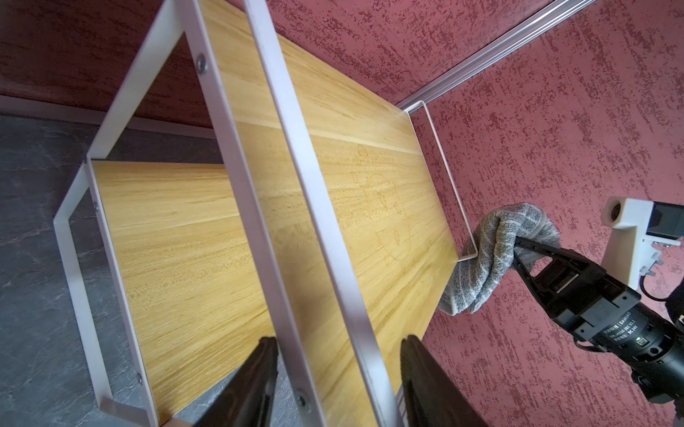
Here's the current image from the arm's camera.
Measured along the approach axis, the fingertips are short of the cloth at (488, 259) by 17 cm.
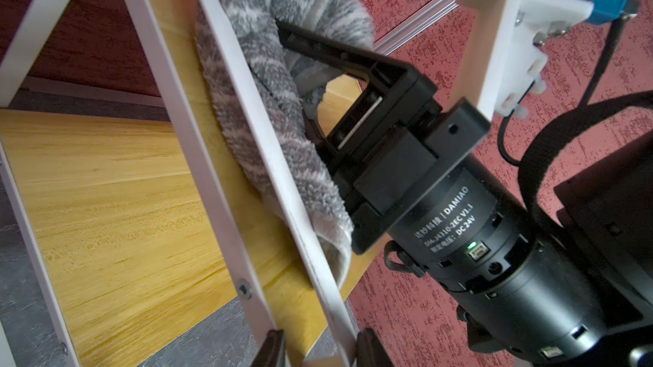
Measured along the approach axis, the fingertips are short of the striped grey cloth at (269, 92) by 5 cm.
